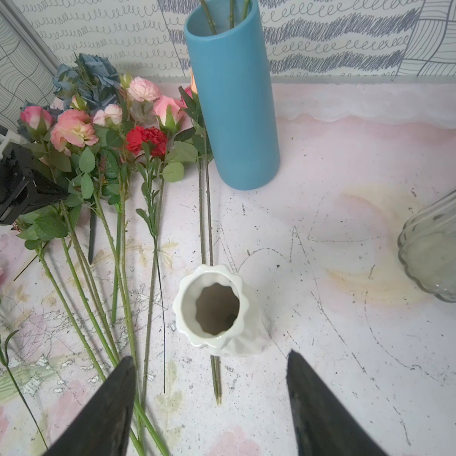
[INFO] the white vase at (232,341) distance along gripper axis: 5 cm.
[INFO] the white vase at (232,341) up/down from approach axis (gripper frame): Down 5 cm.
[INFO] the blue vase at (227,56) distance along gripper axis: 21 cm.
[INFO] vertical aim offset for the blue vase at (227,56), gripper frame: Up 11 cm.
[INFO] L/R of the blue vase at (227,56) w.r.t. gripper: Right.
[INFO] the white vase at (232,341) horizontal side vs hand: Right.
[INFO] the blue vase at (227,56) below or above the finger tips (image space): Above.
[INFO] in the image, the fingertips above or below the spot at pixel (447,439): Above.
